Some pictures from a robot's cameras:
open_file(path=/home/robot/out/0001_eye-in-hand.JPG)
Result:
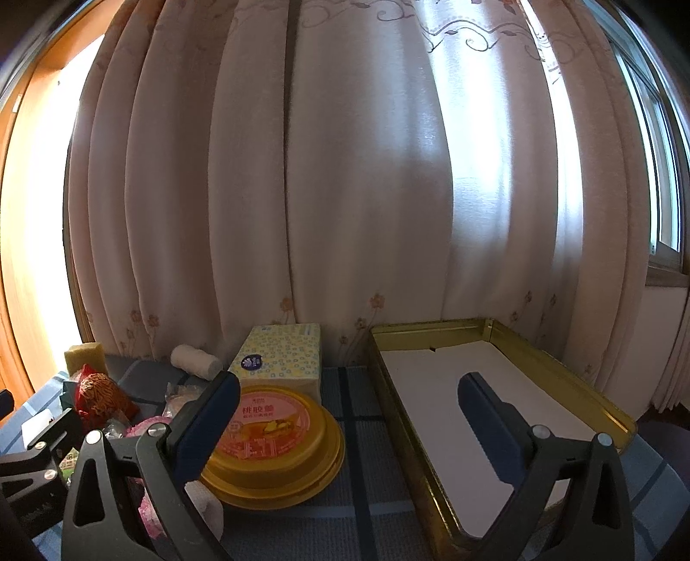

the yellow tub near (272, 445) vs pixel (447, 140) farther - Pixel (447, 140).
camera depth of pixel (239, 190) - 270 millimeters.
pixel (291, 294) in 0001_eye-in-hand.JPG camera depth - 337 millimeters.
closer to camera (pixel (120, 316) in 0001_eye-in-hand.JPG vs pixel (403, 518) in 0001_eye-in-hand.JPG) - Pixel (403, 518) in 0001_eye-in-hand.JPG.
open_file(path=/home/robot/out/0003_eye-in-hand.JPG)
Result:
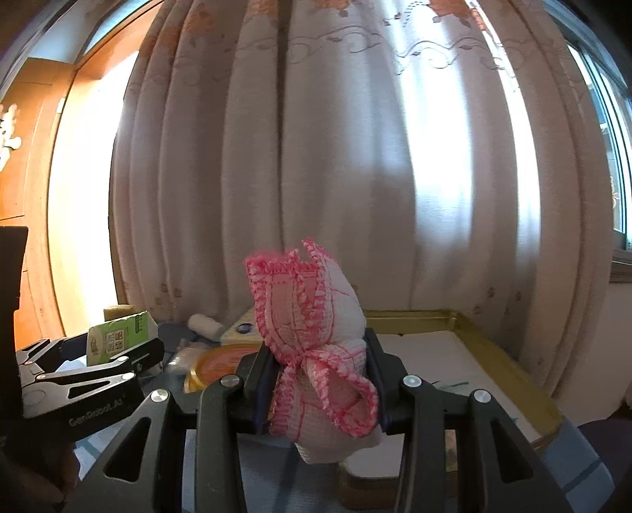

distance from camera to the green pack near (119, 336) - 140 millimeters.
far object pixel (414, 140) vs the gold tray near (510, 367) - Pixel (414, 140).
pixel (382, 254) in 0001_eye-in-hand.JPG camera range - 310 millimeters.
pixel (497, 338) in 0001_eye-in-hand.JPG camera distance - 347 millimeters.
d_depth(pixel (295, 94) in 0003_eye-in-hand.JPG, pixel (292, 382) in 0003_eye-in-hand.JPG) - 213 millimeters.
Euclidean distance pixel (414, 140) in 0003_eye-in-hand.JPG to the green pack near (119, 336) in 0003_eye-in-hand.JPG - 423 millimeters.
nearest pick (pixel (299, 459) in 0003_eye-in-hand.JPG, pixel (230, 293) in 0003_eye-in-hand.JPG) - Pixel (299, 459) in 0003_eye-in-hand.JPG.
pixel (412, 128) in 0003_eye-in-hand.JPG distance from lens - 301 millimeters.
